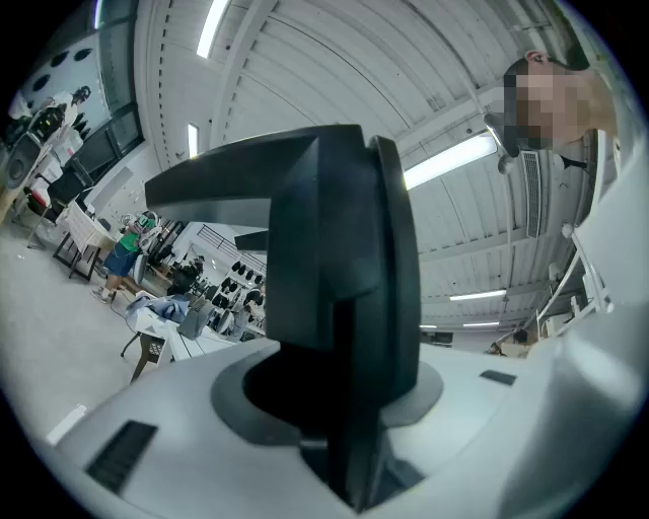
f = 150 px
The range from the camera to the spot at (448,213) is 164 cm.
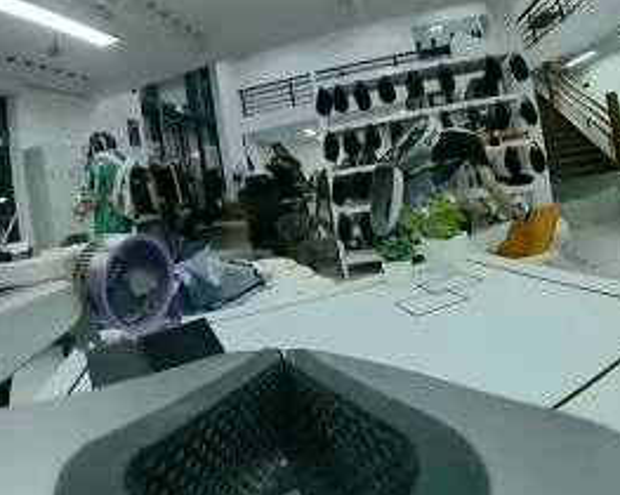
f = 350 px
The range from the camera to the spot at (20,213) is 304 cm.
